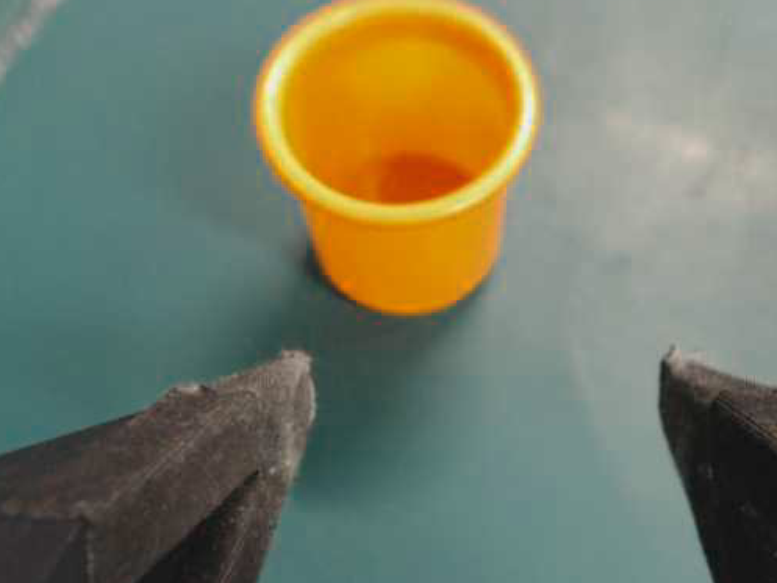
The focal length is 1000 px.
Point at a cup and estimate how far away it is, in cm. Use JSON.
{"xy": [399, 149], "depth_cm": 26.9}
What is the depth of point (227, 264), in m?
0.266
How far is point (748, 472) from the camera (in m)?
0.116
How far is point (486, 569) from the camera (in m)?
0.233
